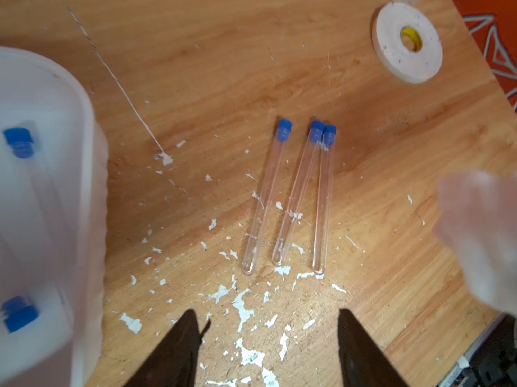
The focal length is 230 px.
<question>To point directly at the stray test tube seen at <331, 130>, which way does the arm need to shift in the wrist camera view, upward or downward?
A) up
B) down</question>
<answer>A) up</answer>
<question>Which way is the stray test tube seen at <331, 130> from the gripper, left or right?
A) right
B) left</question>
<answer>A) right</answer>
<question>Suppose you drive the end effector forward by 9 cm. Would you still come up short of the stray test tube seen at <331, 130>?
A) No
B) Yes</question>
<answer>B) Yes</answer>
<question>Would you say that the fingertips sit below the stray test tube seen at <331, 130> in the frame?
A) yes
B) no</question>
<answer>A) yes</answer>
